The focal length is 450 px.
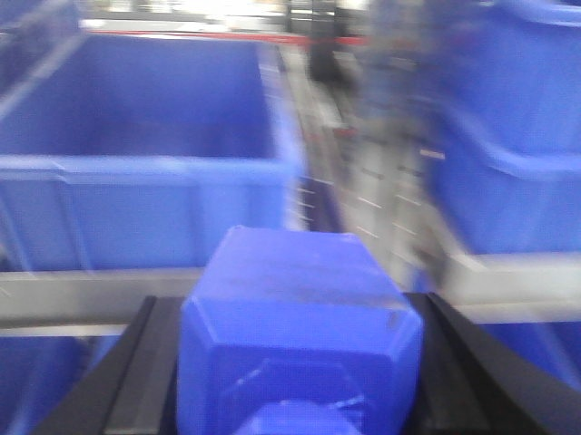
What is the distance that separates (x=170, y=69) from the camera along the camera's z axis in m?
0.844

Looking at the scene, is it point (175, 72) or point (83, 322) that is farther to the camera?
point (175, 72)

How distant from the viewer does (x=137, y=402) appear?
0.231 ft

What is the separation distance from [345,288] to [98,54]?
0.874 m

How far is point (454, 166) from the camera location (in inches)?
23.84

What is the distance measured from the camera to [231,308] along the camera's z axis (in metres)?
0.075

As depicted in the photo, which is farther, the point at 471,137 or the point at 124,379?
the point at 471,137

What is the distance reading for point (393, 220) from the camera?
2.099 ft

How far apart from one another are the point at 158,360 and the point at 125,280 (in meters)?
0.493

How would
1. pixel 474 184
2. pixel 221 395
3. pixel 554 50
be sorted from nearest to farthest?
pixel 221 395
pixel 554 50
pixel 474 184

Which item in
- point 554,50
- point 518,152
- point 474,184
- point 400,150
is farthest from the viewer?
point 400,150

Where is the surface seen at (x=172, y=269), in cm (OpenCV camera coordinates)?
(-14.0, 8.0, 53.6)

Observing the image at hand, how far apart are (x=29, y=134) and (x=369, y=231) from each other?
476mm

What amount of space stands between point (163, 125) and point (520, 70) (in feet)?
2.036

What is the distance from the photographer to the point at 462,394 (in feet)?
0.251

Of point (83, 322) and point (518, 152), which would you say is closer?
point (518, 152)

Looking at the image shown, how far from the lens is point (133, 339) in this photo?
0.283 feet

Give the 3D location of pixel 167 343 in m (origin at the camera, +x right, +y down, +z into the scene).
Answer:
(-0.024, 0.027, 0.087)

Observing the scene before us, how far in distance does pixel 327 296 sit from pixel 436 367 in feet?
0.080

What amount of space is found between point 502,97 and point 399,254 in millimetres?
250

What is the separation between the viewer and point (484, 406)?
0.074m

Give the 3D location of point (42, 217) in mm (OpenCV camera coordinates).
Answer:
(-265, 16, 485)

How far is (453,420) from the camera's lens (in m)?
0.072
